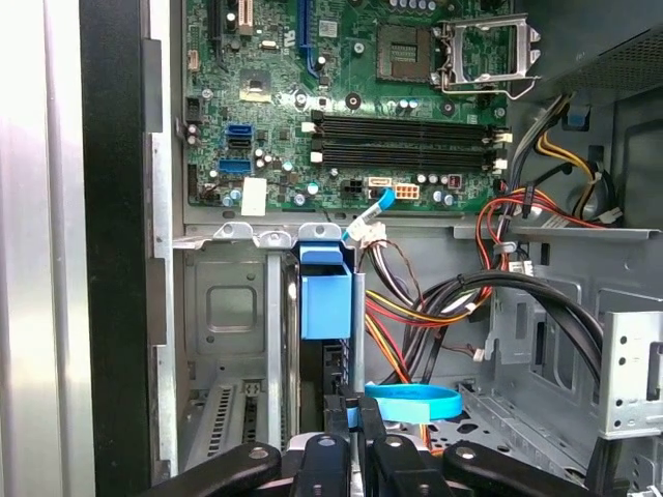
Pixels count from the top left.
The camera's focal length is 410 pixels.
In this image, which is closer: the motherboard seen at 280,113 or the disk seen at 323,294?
The disk.
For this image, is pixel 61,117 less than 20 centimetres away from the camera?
No.
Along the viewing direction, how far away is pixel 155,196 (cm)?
Roughly 14.6 centimetres.
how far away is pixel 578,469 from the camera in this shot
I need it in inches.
Roughly 9.2 inches.
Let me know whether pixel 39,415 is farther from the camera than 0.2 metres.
Yes.
